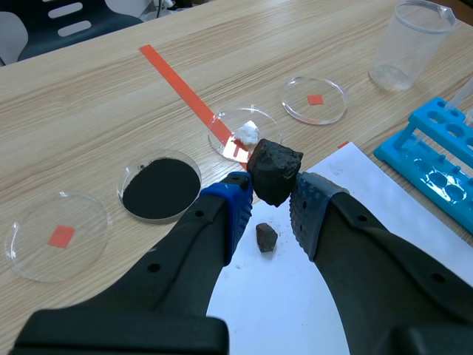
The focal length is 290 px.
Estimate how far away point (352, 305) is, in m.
0.10
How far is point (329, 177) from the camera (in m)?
0.33
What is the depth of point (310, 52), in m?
0.46
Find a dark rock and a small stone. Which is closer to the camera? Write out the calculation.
Dark rock: at (273, 166), depth ≈ 13.4 cm
Small stone: at (267, 236), depth ≈ 26.7 cm
Comparison: 13.4 < 26.7
Answer: dark rock
